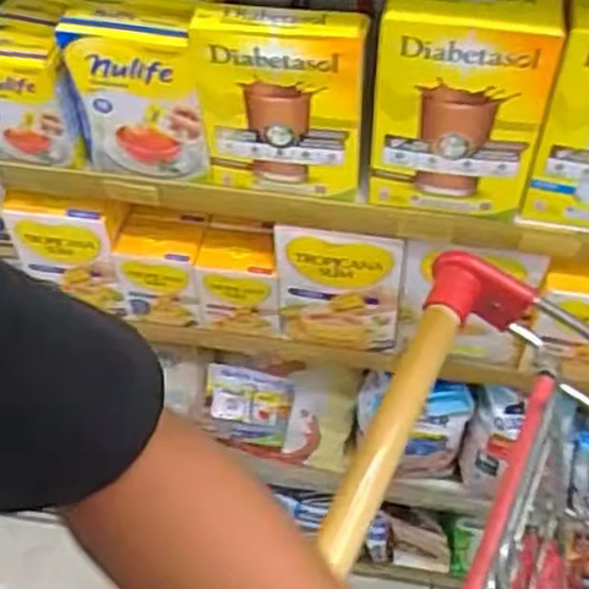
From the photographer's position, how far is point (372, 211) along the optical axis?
2.423 feet

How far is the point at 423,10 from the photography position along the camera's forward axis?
1.881ft

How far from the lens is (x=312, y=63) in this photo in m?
0.61

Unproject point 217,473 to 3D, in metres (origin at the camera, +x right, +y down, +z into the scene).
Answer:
(-0.033, 0.077, 0.367)

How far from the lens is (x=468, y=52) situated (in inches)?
22.87

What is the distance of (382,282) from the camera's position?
817 mm

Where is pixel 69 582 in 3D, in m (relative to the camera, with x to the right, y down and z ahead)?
(-0.375, 0.475, 1.437)

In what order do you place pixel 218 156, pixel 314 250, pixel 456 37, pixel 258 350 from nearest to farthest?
1. pixel 456 37
2. pixel 218 156
3. pixel 314 250
4. pixel 258 350

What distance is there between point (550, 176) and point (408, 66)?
17.4 centimetres

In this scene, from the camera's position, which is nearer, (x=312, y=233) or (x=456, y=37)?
(x=456, y=37)

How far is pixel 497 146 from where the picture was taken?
2.132 feet

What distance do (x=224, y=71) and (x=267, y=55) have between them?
42 millimetres

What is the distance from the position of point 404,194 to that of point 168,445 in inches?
16.26

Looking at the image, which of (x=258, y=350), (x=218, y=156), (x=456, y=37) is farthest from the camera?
(x=258, y=350)

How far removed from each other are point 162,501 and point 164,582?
3.5 cm

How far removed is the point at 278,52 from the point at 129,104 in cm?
15.2

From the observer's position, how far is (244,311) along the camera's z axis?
2.947 feet

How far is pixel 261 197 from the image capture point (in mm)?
747

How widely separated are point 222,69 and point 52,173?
23.9cm

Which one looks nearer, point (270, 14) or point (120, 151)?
point (270, 14)

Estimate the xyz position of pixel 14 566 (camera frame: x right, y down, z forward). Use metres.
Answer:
(-0.468, 0.448, 1.439)

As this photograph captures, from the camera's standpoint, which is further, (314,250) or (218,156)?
(314,250)

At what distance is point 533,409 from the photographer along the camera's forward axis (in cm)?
60.2
